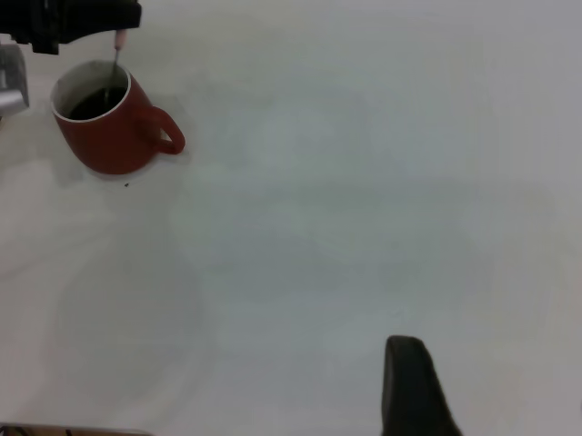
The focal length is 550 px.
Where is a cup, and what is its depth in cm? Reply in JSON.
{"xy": [118, 141], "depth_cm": 54.7}
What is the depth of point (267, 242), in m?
0.537
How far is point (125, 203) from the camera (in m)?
0.570
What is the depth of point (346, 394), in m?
0.459
